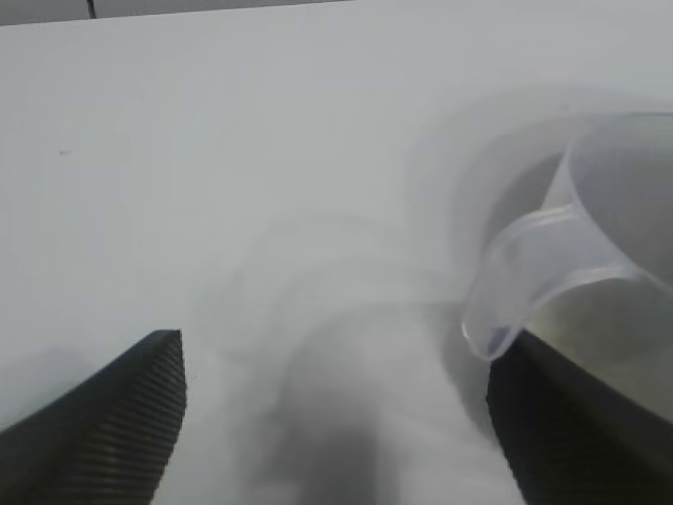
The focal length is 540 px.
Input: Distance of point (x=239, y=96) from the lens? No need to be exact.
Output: That's 285 mm.
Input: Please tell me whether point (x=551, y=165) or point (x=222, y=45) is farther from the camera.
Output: Point (x=222, y=45) is deeper.
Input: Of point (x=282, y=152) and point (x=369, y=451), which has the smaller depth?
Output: point (x=369, y=451)
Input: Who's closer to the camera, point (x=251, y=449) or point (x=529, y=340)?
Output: Should be point (x=529, y=340).
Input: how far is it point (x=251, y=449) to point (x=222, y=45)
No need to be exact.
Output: About 243 mm, straight-line.
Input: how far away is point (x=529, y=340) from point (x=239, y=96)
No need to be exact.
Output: About 218 mm.
